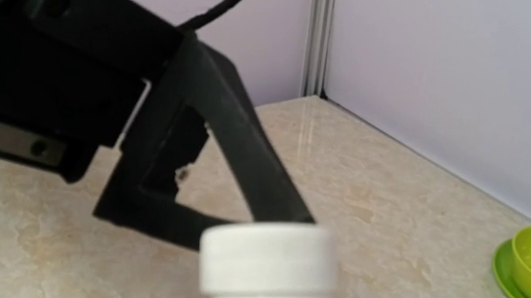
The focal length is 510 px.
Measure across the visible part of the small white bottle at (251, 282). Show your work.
True span: about 2.4 cm
Opposite edges: (200, 282), (336, 282)
Span in pixels = 336 - 200 = 136 px
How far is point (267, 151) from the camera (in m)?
0.127
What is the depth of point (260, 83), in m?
0.970
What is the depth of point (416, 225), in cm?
61.6
